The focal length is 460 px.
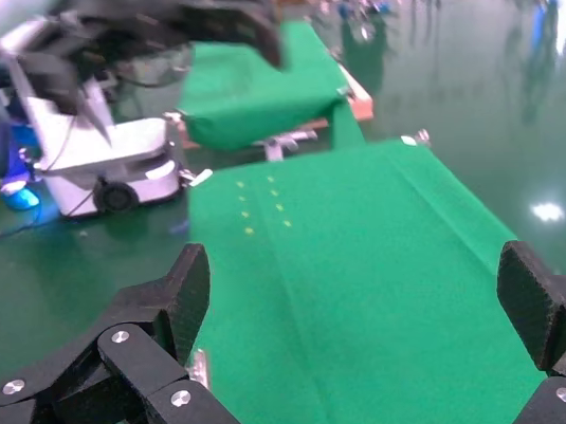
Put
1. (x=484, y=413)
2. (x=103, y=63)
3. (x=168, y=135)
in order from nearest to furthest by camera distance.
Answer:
(x=103, y=63) → (x=484, y=413) → (x=168, y=135)

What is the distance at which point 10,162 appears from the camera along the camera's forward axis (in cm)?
210.3

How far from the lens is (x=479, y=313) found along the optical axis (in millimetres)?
620

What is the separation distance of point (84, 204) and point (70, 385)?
1.938m

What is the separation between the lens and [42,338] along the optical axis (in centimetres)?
136.5

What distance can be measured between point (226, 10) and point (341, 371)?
18.28 inches

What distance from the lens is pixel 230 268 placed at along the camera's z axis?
79.9 cm

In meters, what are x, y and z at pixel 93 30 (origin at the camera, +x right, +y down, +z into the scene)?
(-0.111, -0.107, 0.286)

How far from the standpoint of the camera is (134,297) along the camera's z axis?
11.9 centimetres

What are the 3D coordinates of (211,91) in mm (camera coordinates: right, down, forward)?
(-226, -385, 1521)

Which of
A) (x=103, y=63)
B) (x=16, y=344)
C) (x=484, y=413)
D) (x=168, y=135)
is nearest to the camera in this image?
(x=103, y=63)

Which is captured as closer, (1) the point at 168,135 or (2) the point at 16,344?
(2) the point at 16,344

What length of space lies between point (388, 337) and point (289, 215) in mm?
350

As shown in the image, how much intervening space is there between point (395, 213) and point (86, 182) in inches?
54.30

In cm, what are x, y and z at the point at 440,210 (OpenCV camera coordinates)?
(28.9, -0.2, 82.1)

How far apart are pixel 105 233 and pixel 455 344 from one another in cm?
146.8

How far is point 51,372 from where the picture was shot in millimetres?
94

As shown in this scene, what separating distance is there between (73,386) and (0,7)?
51.4cm

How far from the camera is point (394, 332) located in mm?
623

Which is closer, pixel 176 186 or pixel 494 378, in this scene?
pixel 494 378

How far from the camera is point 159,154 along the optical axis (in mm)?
1882

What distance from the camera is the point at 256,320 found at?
0.688m

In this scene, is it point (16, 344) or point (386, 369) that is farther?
point (16, 344)
